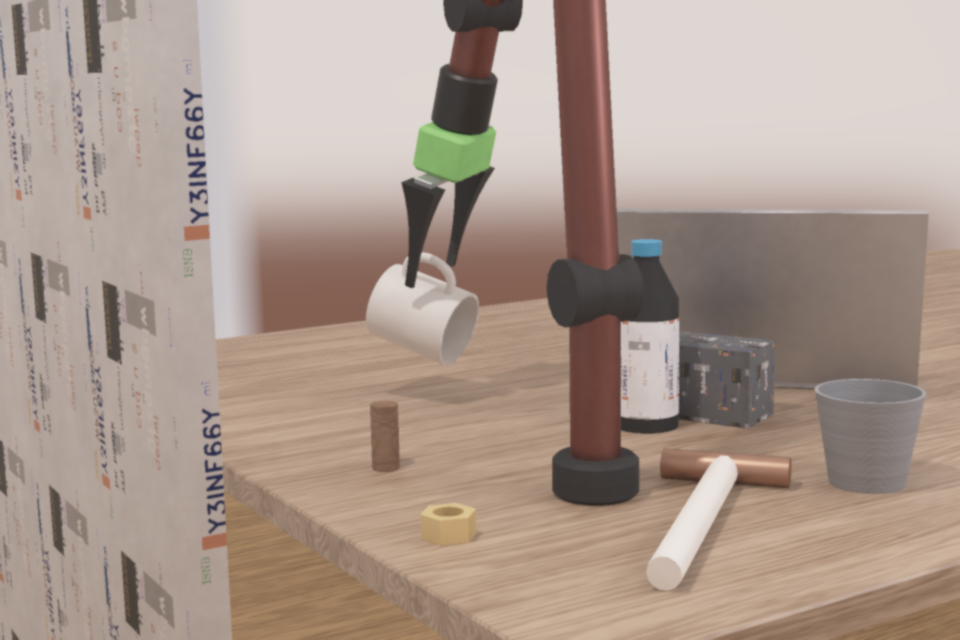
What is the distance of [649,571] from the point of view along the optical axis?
3.149 feet

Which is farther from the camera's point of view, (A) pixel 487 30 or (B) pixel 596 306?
(A) pixel 487 30

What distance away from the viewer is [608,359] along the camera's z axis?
1141 mm

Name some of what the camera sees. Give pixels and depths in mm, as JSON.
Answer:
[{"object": "mug", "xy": [423, 312], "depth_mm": 1462}, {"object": "nut", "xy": [448, 524], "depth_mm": 1058}]

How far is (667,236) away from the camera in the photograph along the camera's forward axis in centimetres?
149.2

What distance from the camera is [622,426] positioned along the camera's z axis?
54.43 inches

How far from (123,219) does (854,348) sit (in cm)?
100.1

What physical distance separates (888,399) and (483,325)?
83.3 cm

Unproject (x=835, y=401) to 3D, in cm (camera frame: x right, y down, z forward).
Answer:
(29.7, 6.8, 115.6)

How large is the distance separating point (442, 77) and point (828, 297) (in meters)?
0.478

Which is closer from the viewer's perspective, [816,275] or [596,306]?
[596,306]

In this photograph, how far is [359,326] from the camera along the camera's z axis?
6.492 feet

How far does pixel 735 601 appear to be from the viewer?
939mm

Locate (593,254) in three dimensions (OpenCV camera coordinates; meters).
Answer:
(0.092, -0.053, 1.126)

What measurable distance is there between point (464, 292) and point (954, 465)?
0.527 m

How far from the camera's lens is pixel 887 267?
4.771 ft

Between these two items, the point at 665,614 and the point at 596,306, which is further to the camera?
the point at 596,306

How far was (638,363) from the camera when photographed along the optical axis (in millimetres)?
1359
